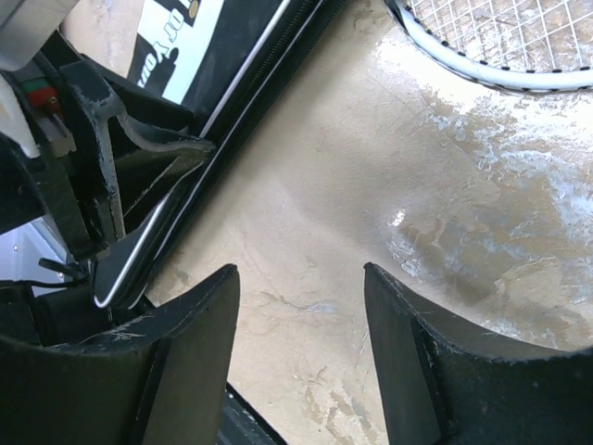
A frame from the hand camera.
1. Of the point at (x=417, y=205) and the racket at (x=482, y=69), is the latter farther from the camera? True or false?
false
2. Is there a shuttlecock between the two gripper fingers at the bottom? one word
No
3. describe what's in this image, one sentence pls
A wrist or gripper camera view of a worn, stained beige floor, with black gripper fingers at the bottom, part of a strung racket at the top right, and a black zippered case with white lettering at the upper left next to another black gripper-like device.
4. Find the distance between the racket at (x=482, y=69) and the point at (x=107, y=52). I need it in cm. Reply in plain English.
About 35.3cm.
